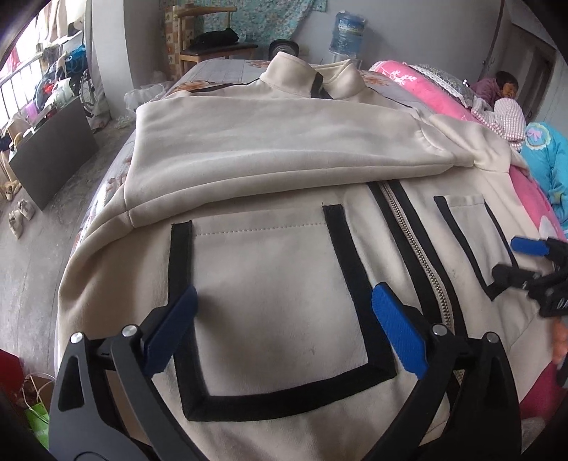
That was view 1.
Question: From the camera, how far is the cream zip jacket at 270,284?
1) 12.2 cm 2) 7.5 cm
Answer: 1

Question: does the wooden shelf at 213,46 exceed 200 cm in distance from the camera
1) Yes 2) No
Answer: 2

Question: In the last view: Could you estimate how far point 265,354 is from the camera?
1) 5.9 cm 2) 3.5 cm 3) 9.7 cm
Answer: 3

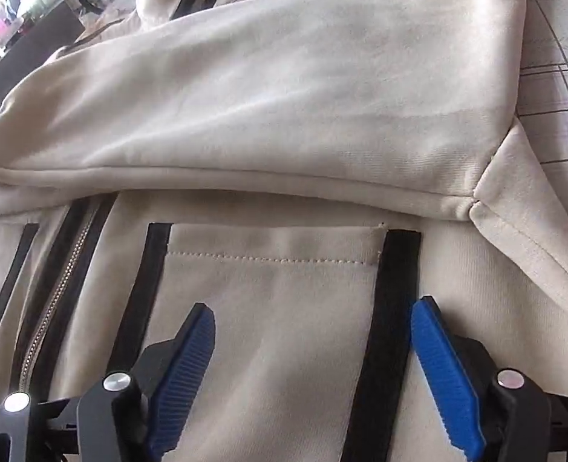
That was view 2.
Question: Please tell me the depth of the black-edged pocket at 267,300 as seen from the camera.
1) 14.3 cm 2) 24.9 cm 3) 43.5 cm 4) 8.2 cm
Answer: 1

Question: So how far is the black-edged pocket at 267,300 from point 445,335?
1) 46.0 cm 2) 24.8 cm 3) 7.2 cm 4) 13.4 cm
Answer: 3

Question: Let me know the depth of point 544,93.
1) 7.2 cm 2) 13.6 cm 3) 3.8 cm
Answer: 2

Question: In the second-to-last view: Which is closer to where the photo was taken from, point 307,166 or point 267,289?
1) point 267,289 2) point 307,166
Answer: 1

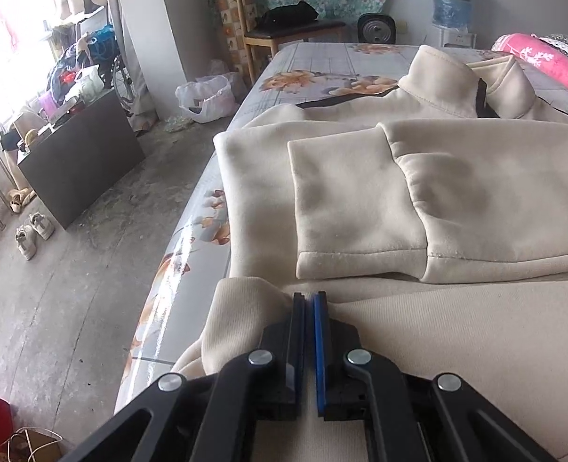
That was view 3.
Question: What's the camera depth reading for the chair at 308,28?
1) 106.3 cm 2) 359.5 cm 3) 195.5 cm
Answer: 1

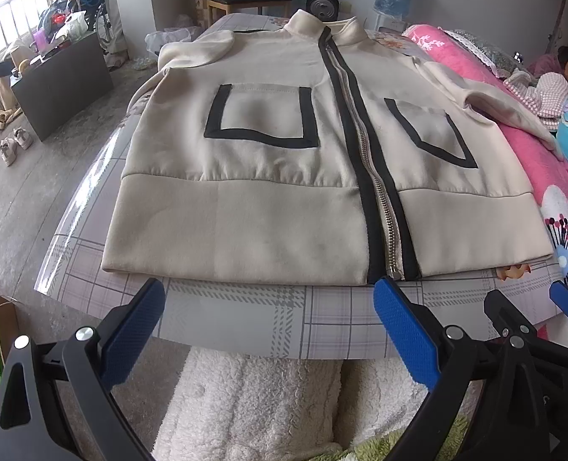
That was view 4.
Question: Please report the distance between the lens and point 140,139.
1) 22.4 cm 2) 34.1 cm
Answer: 1

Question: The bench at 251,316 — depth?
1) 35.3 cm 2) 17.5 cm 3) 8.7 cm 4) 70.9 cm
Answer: 2

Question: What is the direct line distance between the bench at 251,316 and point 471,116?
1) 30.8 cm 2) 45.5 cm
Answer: 2

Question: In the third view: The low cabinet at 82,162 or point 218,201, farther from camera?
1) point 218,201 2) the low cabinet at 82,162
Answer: 2

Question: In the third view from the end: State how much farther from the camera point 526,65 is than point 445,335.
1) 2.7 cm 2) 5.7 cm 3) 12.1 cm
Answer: 2

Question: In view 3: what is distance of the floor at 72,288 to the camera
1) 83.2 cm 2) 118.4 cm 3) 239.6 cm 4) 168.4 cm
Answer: 1

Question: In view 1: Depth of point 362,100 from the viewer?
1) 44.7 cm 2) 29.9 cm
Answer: 2

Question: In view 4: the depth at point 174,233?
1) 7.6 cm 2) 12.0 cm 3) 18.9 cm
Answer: 3

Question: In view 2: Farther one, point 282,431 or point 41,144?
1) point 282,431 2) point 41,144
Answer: 2

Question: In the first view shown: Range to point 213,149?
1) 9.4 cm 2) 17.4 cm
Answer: 2

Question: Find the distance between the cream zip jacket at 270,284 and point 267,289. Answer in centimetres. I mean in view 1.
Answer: 0.4 cm

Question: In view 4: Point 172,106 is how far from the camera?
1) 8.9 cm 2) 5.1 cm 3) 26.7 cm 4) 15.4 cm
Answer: 3

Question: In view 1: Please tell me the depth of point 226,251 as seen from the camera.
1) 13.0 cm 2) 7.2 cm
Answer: 1

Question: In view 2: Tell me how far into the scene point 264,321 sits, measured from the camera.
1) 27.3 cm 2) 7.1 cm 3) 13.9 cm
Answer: 3

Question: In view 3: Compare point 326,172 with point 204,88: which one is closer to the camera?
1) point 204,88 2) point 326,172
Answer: 2

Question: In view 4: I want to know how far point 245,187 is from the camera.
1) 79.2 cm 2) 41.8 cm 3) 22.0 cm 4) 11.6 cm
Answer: 3

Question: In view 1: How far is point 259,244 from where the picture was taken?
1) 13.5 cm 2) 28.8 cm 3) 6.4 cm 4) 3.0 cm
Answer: 1

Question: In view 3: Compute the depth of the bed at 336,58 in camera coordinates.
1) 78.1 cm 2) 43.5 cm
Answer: 2

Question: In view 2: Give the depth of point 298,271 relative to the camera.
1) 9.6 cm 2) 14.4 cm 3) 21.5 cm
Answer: 2

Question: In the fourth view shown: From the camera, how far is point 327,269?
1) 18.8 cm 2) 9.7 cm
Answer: 1

